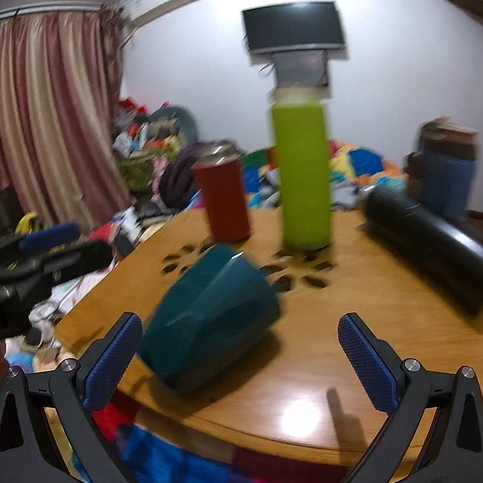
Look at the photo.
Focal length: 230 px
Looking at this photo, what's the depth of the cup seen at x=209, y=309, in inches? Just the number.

4.9

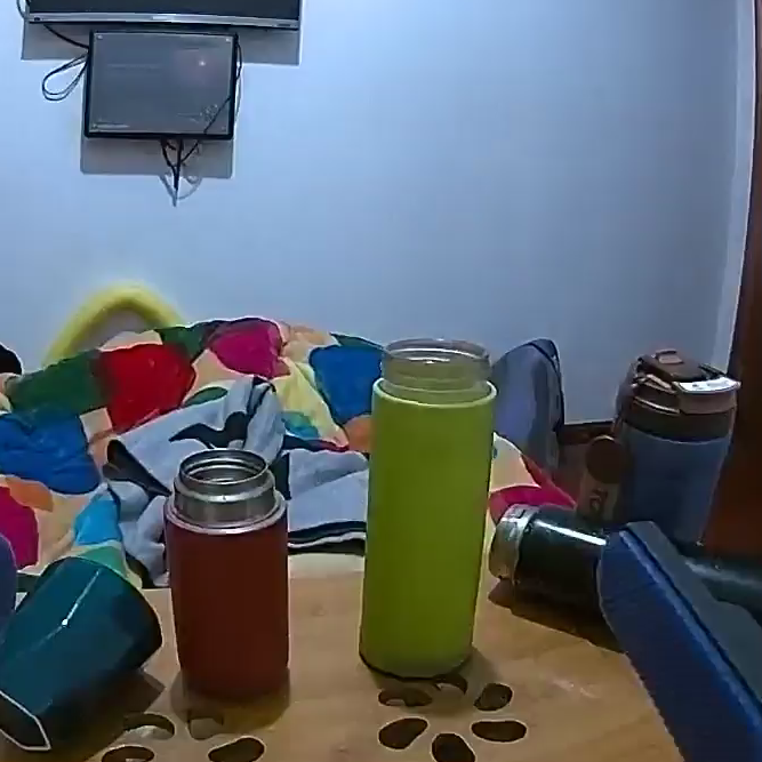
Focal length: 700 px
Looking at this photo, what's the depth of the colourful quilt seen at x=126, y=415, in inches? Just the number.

36.4

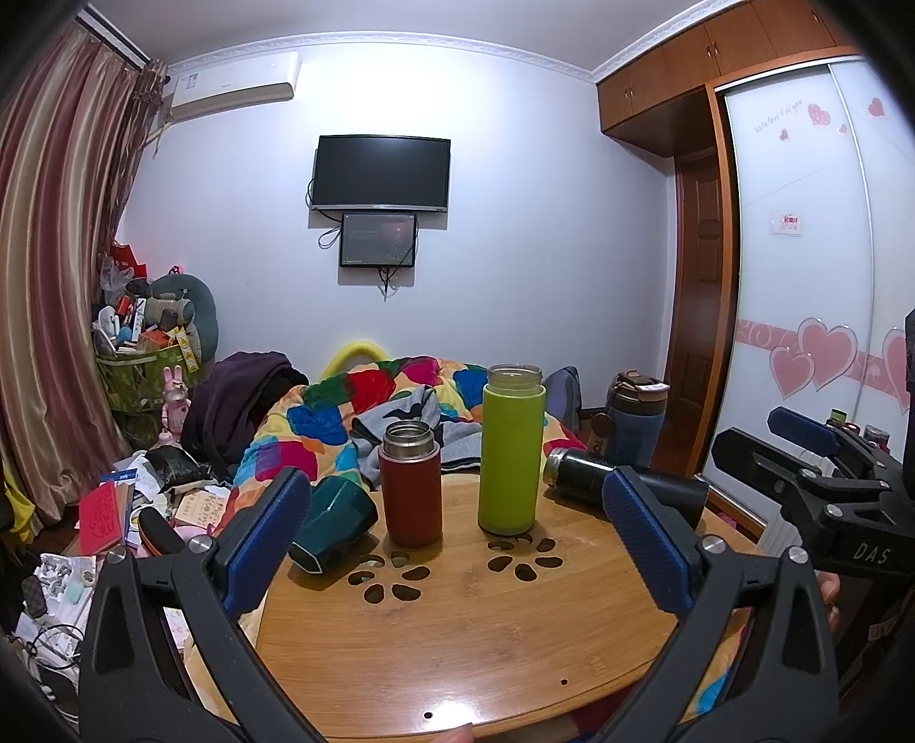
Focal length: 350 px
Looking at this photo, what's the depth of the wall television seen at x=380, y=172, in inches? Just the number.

65.6

